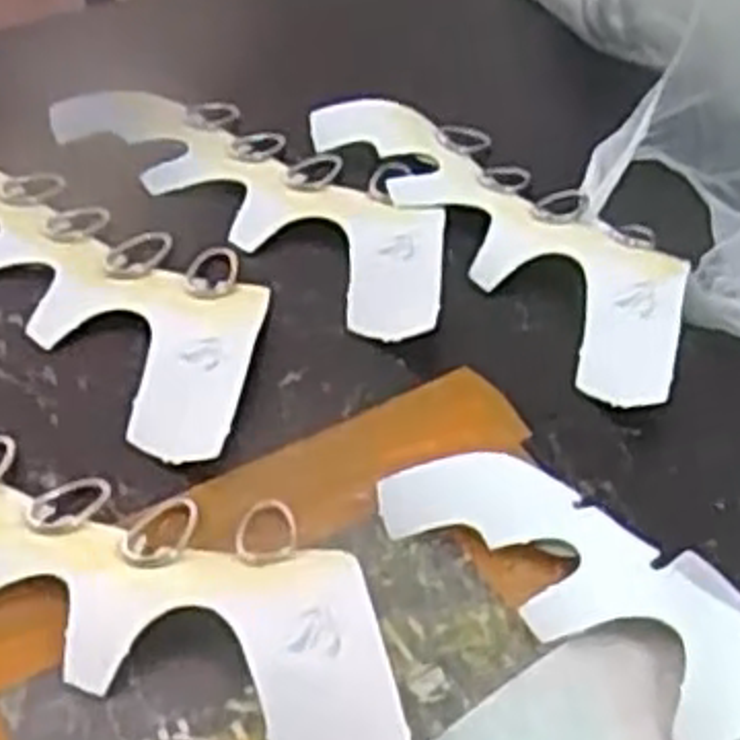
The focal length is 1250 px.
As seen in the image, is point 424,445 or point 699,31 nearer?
point 424,445

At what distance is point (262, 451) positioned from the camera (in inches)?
17.70

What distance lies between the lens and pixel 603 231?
519 mm

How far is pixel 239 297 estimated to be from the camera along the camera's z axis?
50.5 cm

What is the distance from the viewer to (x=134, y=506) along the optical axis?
1.417 ft

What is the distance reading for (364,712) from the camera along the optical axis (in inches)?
13.84

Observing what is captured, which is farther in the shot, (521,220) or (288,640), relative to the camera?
(521,220)

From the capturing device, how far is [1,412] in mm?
470

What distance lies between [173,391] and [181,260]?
0.295 ft

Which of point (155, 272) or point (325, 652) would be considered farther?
point (155, 272)

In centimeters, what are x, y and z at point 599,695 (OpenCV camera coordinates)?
(6.8, 9.6, 37.0)

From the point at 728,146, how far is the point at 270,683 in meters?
0.336

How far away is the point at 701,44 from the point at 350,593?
32.2 centimetres

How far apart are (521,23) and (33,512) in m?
0.389

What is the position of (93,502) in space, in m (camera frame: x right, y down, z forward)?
(-0.091, 0.044, 0.431)

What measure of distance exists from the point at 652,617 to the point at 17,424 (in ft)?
0.770

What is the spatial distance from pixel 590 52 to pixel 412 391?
0.267 meters

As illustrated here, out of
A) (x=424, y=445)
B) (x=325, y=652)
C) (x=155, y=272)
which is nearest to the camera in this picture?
(x=325, y=652)

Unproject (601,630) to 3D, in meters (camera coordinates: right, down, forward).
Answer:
(0.071, 0.079, 0.384)

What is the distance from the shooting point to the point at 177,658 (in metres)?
0.382

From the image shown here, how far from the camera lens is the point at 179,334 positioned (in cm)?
48.3

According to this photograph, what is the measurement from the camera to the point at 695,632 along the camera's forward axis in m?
0.381

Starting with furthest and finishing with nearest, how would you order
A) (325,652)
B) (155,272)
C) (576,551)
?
(155,272)
(576,551)
(325,652)
